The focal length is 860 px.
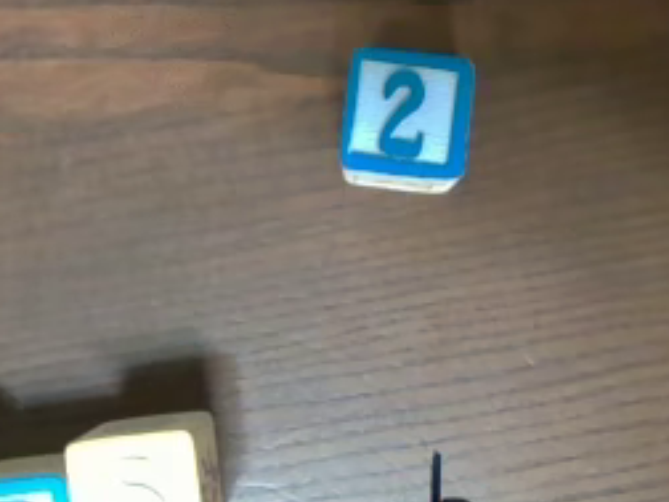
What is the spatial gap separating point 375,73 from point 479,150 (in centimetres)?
4.4

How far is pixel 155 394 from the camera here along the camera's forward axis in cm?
23.5

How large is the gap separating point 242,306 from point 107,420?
0.047 meters

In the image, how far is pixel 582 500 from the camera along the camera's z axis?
9.06 inches

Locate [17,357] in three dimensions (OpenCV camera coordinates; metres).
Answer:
(-0.084, 0.029, 0.237)

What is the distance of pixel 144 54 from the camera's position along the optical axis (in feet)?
0.783

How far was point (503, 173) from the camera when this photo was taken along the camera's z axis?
9.22 inches

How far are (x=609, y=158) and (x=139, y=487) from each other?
149 millimetres

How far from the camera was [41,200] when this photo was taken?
238 mm

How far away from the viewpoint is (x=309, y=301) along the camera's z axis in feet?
0.770

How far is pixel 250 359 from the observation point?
23.5cm

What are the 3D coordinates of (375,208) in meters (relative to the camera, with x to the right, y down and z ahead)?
(0.012, -0.011, 0.235)

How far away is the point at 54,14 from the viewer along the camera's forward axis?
240mm

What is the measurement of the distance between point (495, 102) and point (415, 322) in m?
0.064

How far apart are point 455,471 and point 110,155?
0.127m

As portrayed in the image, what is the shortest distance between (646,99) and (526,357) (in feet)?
0.258

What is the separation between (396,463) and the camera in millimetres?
232

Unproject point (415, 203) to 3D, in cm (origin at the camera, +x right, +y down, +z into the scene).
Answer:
(2.3, -1.3, 23.5)
